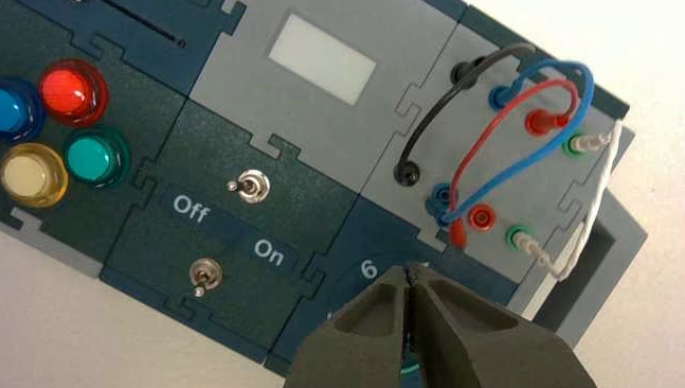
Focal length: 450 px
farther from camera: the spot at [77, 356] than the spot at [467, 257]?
yes
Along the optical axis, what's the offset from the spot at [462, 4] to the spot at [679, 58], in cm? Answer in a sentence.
The distance from the camera to the spot at [679, 58] exceeds that to the spot at [462, 4] by 7.6 centimeters.
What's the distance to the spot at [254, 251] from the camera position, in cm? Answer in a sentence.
From the lens, the spot at [254, 251] is about 24.1 centimeters away.
